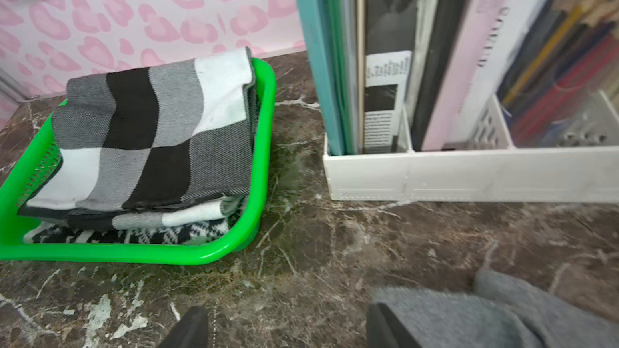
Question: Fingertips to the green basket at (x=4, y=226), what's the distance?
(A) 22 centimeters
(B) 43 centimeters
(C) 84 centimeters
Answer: (B)

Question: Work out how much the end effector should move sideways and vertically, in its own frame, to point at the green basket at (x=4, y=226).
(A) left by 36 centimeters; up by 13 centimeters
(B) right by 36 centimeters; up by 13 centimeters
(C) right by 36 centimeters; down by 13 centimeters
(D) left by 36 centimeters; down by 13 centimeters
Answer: (D)

